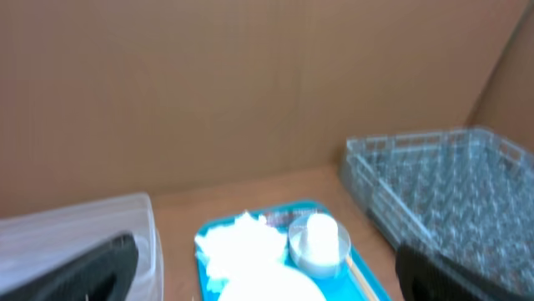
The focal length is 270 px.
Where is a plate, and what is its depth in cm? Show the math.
Location: (277, 283)
Edges: (228, 282), (314, 282)
Span in the image = 314 - 228 = 86 px
True span ≈ 15.8 cm
Depth = focal length * true span / span in the image = 270 * 15.8 / 86 = 49.6 cm
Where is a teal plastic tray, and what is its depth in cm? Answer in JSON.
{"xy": [340, 288], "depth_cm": 50.4}
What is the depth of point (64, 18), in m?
0.421
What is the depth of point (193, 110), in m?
0.574
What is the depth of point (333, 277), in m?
0.521
